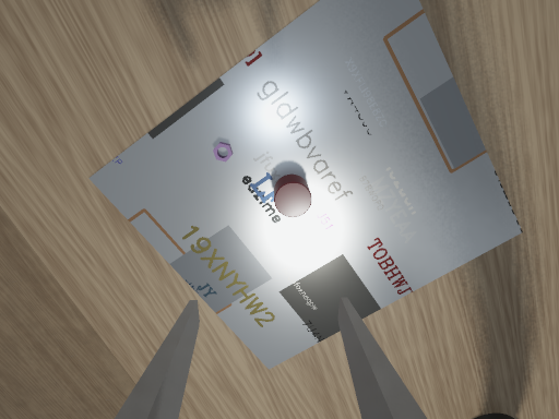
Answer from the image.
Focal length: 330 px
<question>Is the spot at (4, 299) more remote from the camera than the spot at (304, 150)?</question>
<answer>yes</answer>
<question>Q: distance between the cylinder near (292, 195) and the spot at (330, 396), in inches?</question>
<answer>12.0 in</answer>
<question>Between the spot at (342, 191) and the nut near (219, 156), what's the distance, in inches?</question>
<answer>5.0 in</answer>
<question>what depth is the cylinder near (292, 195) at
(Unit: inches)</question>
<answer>11.9 in</answer>
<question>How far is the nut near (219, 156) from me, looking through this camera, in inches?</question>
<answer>12.2 in</answer>
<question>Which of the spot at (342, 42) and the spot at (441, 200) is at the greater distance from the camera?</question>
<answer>the spot at (441, 200)</answer>
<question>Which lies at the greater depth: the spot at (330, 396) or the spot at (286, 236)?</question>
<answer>the spot at (330, 396)</answer>
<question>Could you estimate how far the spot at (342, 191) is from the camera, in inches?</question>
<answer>13.1 in</answer>
